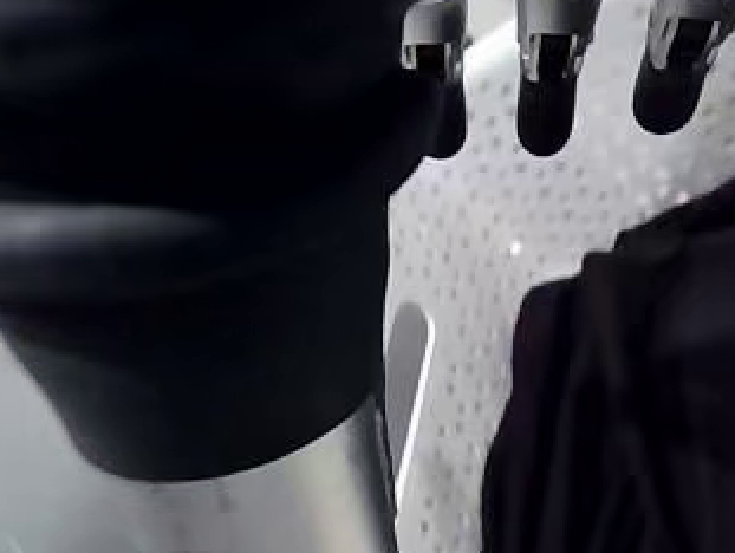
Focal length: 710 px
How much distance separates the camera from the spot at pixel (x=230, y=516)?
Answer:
Its depth is about 6.8 cm.
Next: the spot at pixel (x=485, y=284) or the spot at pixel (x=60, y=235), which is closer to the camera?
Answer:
Closer: the spot at pixel (x=60, y=235)
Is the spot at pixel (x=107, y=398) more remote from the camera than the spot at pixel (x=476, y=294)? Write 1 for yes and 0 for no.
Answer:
0
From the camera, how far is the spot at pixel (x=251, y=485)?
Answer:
Depth: 6.6 cm.
